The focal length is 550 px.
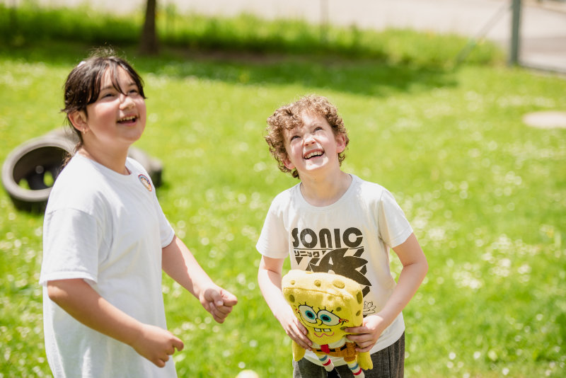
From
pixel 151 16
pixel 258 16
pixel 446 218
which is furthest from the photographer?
pixel 258 16

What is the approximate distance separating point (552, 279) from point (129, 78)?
4.26m

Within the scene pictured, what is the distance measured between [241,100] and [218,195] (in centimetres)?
441

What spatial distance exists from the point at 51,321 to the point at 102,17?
15.8m

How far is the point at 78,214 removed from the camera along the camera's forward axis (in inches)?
72.7

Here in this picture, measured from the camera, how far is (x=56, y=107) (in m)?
9.77

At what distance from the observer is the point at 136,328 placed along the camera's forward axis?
186 centimetres

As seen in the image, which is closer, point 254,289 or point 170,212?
point 254,289

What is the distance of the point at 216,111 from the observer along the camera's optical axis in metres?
10.3

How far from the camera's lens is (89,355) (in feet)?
6.41

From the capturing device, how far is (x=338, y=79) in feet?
42.9

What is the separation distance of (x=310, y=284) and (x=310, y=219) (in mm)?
332

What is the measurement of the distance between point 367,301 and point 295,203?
0.51 m

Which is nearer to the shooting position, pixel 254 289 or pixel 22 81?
pixel 254 289

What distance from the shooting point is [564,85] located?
12.6 meters

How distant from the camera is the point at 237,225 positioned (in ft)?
20.0

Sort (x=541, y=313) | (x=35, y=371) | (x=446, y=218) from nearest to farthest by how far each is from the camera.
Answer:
(x=35, y=371), (x=541, y=313), (x=446, y=218)

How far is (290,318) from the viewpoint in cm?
219

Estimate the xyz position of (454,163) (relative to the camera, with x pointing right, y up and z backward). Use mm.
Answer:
(2509, 378, -8039)

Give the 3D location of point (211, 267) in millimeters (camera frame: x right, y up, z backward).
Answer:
(-666, -732, -5148)

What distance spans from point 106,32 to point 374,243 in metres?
15.2

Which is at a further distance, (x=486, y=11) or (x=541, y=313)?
(x=486, y=11)

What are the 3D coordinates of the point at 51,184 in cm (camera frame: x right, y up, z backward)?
(-301, 6, -713)
